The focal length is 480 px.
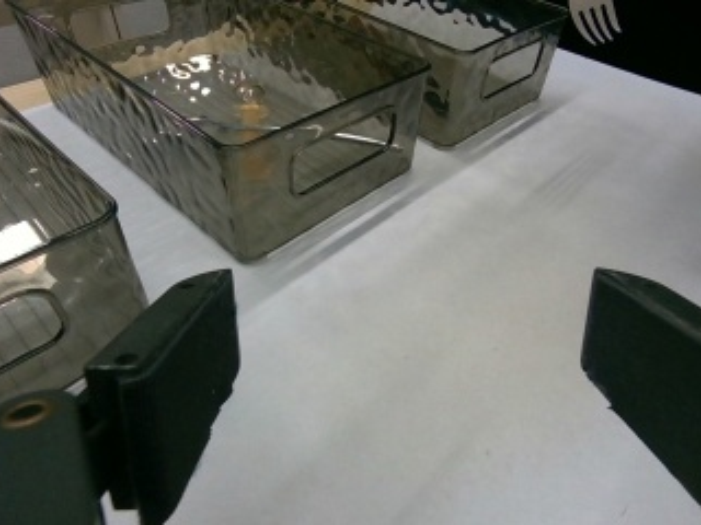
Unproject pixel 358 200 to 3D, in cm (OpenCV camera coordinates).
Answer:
(0.5, -4.1, 31.6)

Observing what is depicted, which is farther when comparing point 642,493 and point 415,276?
point 415,276

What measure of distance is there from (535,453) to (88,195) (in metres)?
0.22

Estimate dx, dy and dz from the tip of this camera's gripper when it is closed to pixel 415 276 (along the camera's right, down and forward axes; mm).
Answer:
(22, 0, 157)

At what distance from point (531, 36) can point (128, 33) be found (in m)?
0.33

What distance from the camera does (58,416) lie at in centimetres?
6.2

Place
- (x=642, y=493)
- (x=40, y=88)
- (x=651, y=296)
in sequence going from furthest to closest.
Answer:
(x=40, y=88)
(x=642, y=493)
(x=651, y=296)

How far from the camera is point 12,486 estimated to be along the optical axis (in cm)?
5.1

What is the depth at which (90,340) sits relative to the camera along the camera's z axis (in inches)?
8.11

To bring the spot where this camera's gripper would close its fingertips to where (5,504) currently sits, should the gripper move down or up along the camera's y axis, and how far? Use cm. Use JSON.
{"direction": "down", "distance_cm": 1.6}

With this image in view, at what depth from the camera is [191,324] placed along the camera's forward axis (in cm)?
7.7

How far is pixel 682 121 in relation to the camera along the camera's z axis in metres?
0.42

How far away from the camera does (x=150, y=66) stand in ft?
1.41

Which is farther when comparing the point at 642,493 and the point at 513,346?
the point at 513,346

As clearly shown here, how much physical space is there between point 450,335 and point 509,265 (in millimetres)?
67

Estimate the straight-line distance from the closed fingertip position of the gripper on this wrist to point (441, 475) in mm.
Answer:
112

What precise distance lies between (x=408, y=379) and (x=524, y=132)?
0.862 ft

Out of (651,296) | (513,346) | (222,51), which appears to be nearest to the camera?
(651,296)

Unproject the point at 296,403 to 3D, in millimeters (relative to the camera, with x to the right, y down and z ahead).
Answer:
(-23, 63, 212)

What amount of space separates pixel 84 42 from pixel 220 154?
25.6 cm

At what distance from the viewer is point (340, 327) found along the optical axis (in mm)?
242

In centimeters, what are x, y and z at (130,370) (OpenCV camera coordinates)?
(-2.9, 1.4, 6.4)

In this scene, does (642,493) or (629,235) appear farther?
(629,235)

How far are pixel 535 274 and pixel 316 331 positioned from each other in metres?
0.13

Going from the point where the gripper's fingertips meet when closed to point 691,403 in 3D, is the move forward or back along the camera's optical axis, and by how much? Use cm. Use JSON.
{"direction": "back", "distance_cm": 4.3}

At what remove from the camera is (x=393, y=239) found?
0.955ft

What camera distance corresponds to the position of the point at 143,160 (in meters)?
0.30
